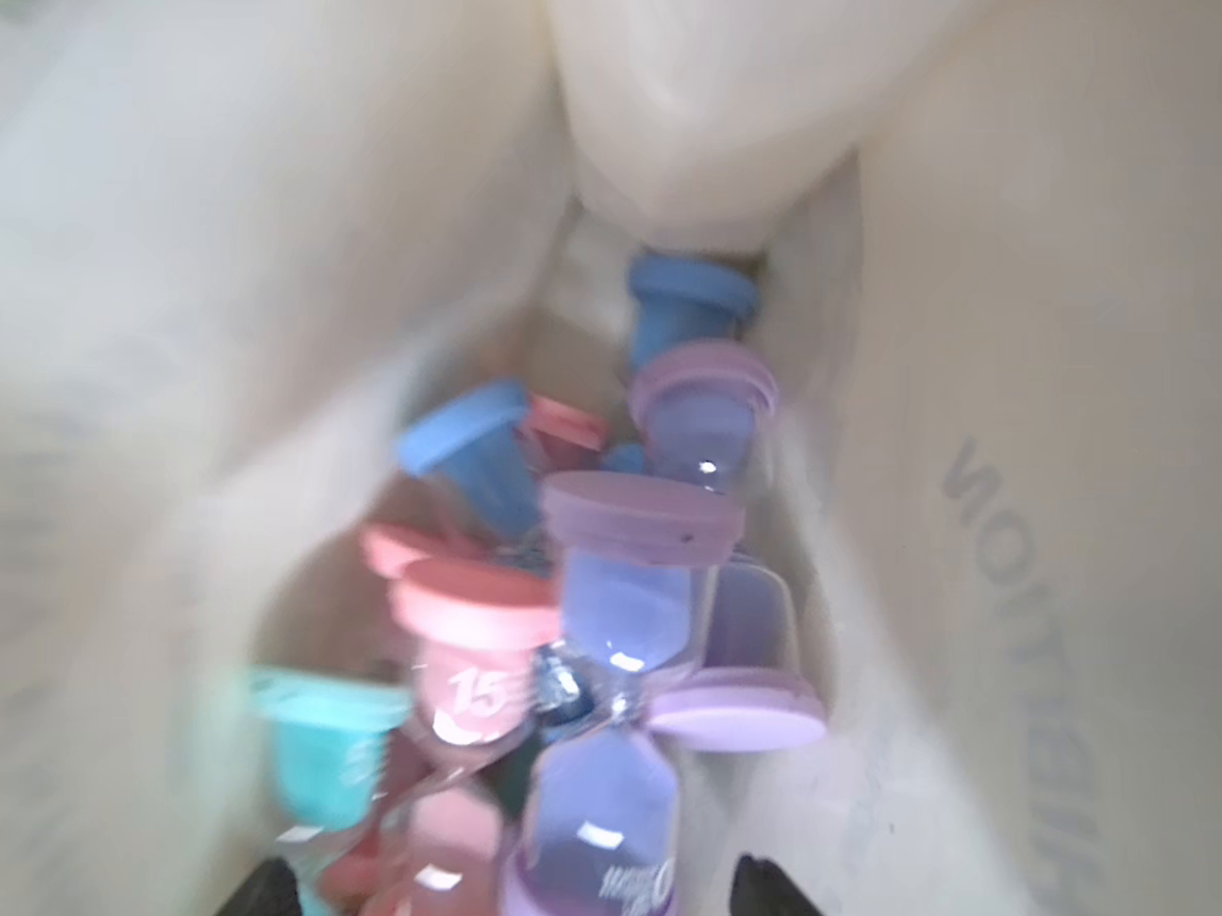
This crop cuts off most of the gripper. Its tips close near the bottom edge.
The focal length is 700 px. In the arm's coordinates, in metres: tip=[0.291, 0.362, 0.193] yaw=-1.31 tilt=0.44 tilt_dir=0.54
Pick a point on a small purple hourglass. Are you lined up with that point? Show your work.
Small purple hourglass: pixel (592, 882)
Where the gripper would land: (587, 689)
Gap right in the picture: about 0.003 m
Gap up in the picture: about -0.034 m
Picture right, in the arm's axes = (cos(yaw), sin(yaw)) = (cos(-1.31), sin(-1.31)) = (0.258, -0.966)
Picture up, in the arm's axes = (-sin(yaw), cos(yaw)) = (0.966, 0.258)
Move = gap right * picture right + gap up * picture up = 0.003 * (0.258, -0.966) + (-0.034) * (0.966, 0.258) = (-0.032, -0.012) m
Goal = tip + move = (0.291, 0.362) + (-0.032, -0.012) = (0.259, 0.350) m
Distance to move = sqrt((-0.032)^2 + (-0.012)^2) = 0.034 m
Lined up (within 0.02 m)? 0.034 >= 0.02, so no
